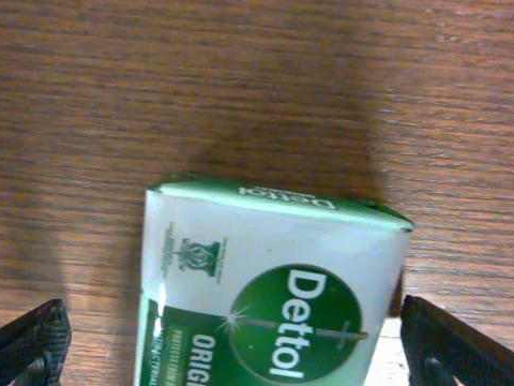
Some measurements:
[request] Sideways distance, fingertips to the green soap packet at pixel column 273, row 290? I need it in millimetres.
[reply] 10 right
